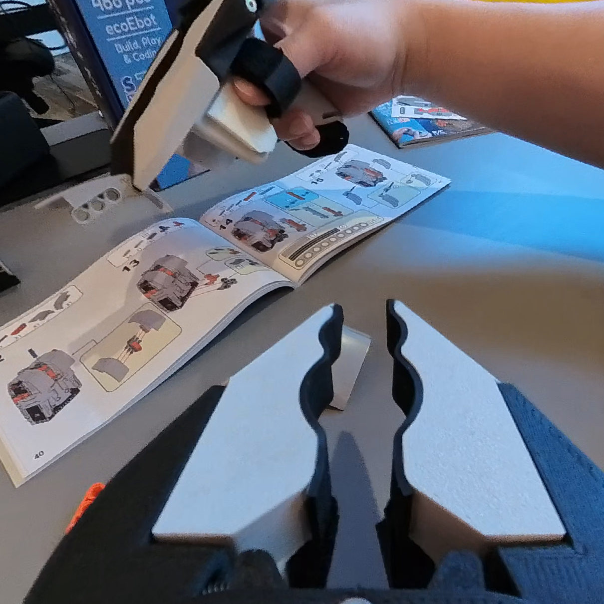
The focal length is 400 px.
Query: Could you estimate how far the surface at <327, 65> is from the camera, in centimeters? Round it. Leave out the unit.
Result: 25
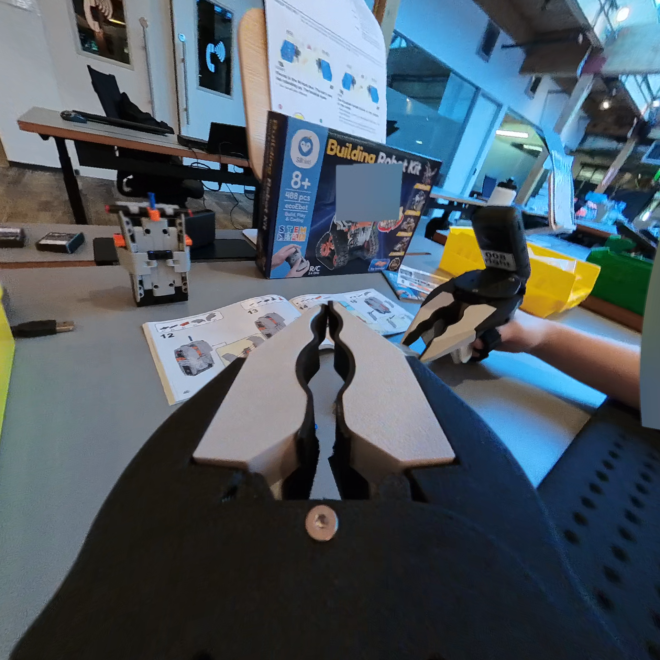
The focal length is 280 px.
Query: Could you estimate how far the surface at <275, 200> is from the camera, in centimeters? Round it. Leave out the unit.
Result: 39
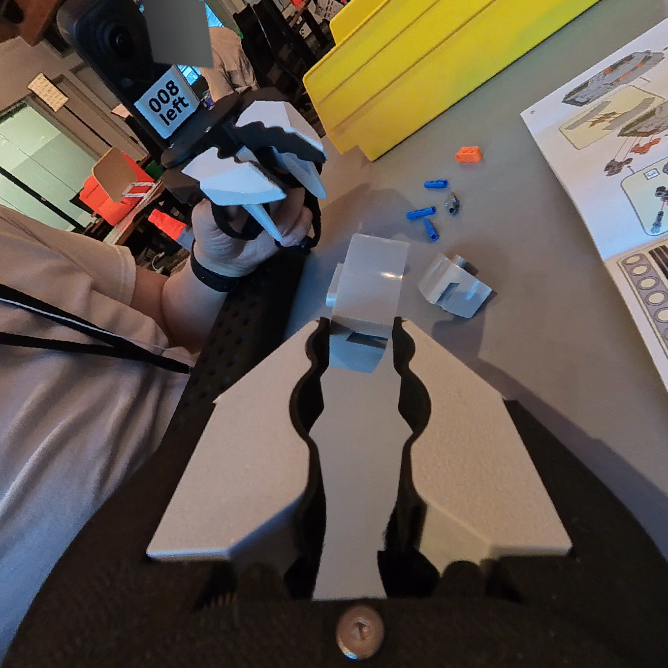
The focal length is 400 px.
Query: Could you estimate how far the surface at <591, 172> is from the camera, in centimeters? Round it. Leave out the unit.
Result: 18
